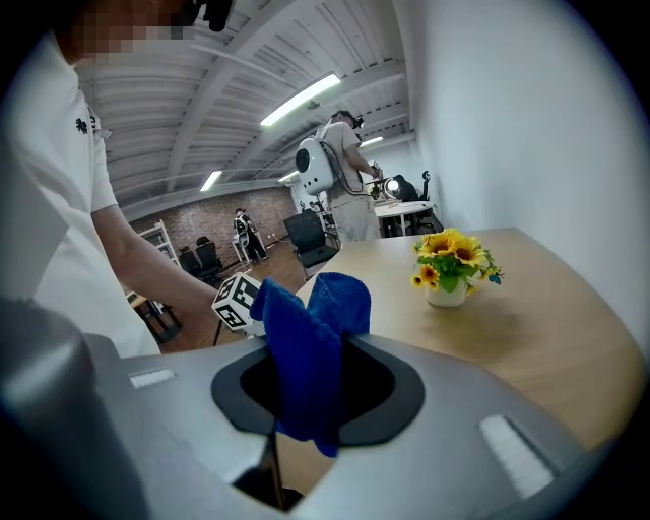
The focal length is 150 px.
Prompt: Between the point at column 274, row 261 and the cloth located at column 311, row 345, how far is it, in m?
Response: 3.89

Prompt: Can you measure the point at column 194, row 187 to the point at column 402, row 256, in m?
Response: 5.36

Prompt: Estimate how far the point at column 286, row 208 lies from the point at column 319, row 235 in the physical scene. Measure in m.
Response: 4.21

